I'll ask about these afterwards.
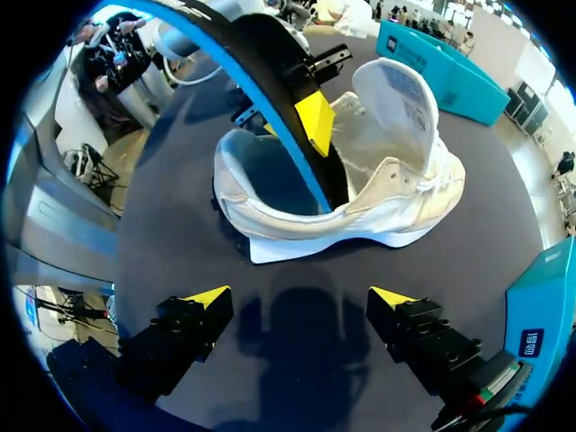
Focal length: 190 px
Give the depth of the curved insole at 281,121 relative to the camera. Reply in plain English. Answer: From the viewpoint of this photo, the curved insole at 281,121 is 8 cm away.
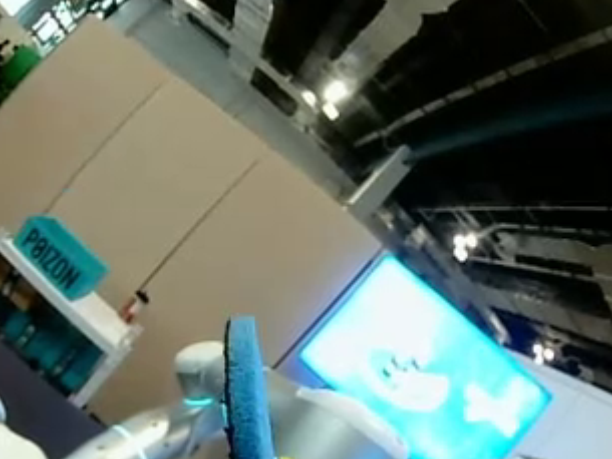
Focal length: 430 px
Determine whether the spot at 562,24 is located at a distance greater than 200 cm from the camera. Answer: Yes
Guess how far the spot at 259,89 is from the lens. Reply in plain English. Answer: From the lens, the spot at 259,89 is about 762 cm away.
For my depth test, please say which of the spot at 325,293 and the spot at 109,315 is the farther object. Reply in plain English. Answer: Between the spot at 325,293 and the spot at 109,315, the greater distance from the camera belongs to the spot at 325,293.
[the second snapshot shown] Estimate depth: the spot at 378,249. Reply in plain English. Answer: From the lens, the spot at 378,249 is about 223 cm away.
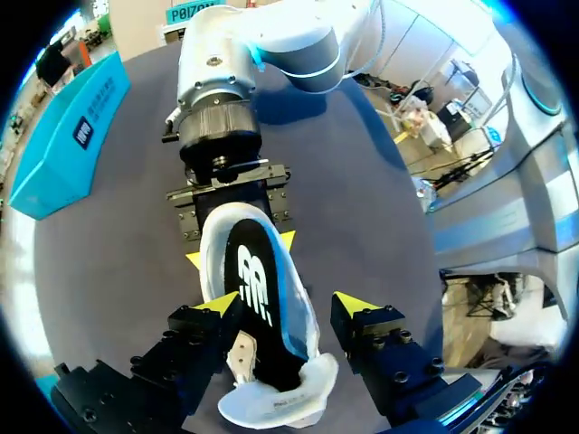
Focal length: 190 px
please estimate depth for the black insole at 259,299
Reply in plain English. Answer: From the viewpoint of this photo, the black insole at 259,299 is 12 cm away.
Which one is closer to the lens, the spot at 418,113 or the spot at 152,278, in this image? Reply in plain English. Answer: Comparing how far the spot at 418,113 and the spot at 152,278 are from the camera, the nearer is the spot at 152,278.
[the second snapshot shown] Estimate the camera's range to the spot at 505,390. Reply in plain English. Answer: The camera depth at the spot at 505,390 is 161 cm.
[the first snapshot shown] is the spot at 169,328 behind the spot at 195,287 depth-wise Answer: No
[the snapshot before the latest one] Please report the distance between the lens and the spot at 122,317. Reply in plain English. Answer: Along the camera's viewing axis, the spot at 122,317 is 189 cm out.
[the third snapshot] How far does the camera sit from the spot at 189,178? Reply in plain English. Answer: The camera is separated from the spot at 189,178 by 18 cm.
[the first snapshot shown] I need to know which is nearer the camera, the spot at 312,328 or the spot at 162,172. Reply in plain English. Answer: Of the spot at 312,328 and the spot at 162,172, the lower depth value goes to the spot at 312,328.
